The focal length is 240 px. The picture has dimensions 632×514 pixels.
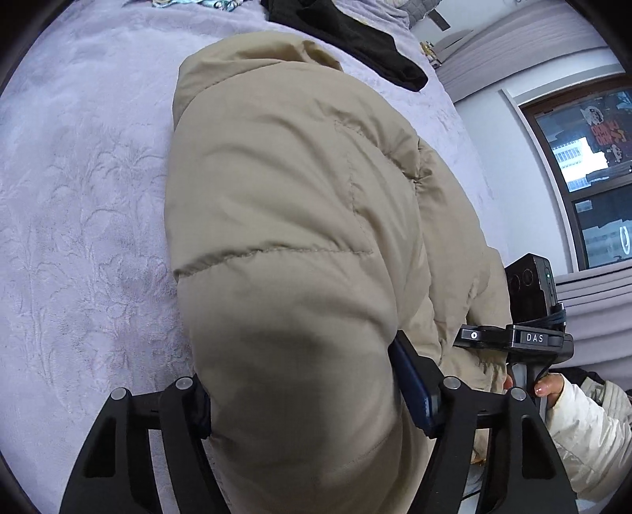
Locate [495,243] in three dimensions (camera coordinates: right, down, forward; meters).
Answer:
(0.556, -0.084, 0.609)

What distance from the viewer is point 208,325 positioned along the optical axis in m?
0.077

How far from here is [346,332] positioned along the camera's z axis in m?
0.079

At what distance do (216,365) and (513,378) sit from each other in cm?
25.1

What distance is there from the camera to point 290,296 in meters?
0.074

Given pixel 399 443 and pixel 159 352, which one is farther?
pixel 159 352

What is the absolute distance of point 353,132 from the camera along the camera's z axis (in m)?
0.104

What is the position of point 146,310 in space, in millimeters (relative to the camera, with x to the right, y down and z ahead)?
(-131, 31, 154)

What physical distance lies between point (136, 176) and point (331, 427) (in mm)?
229

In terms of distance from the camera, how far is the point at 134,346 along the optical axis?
5.59 inches

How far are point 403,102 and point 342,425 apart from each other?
62.5 cm

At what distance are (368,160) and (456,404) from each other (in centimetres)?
10.5

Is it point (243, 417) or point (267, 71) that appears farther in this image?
point (267, 71)

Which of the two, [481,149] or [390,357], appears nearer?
[390,357]

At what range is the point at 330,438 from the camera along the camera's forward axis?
7.0 centimetres

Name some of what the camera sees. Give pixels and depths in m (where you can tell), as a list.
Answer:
- lavender bedspread [79, 197]
- window [593, 174]
- black garment [355, 35]
- beige puffer jacket [292, 221]: 0.082 m

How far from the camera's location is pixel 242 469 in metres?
0.067

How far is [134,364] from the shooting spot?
0.454 ft
